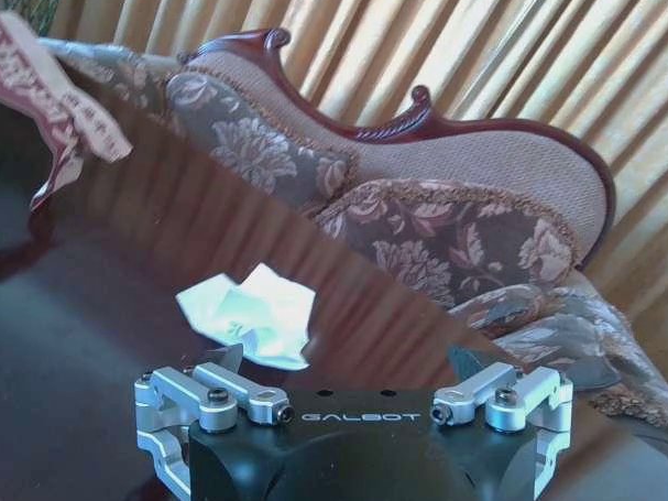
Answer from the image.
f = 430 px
Estimate the camera's range to the wrapper at (55,108).
(A) 0.2 m (B) 0.3 m
B
How much distance separates the camera from the surface at (462,185)?
(A) 3.1 m (B) 0.9 m (C) 2.0 m (D) 1.3 m
D
From the camera's point of view, is the surface at (419,73) more than 0.9 m away?
(A) No (B) Yes
B
Camera-to-surface at (628,216) range?
(A) 3.9 m (B) 1.9 m (C) 1.0 m (D) 7.7 m
B
Quick check: how far is the wrapper at (55,108) from the surface at (298,18)?
(A) 2.0 m (B) 4.0 m (C) 1.1 m
A
Please tell me the depth of the surface at (506,130) as seen from the camera.
(A) 1.5 m (B) 0.8 m (C) 0.3 m (D) 0.5 m
A
So how far away from us is the surface at (627,214) in this picture?
(A) 1.9 m (B) 3.2 m
A
